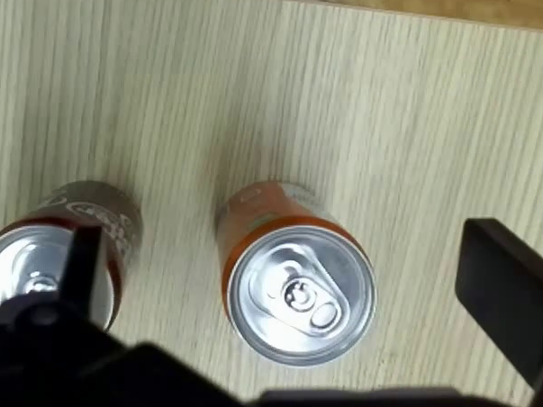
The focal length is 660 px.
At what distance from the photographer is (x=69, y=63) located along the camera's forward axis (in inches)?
12.80

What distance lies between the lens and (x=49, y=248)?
233 millimetres

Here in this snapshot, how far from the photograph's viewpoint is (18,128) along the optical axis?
1.074 ft

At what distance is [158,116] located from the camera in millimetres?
336

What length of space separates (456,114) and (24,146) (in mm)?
222

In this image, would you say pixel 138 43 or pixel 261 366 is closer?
pixel 138 43

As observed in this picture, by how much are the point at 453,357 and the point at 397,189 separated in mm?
96

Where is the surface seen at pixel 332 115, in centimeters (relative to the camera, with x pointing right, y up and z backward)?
(3.0, 4.5, -34.6)

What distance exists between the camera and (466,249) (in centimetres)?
17.0

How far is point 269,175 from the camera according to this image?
0.347 metres

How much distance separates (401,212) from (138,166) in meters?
0.138

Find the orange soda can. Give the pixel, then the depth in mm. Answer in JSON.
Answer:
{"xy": [296, 296], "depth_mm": 242}

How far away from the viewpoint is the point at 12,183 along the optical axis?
33.2 centimetres

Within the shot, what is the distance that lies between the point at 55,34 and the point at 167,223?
114 mm

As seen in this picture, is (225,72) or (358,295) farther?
(225,72)

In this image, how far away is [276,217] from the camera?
255 mm

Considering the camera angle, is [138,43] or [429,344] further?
[429,344]

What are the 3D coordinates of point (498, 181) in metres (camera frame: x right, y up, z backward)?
(0.114, 0.012, -0.363)
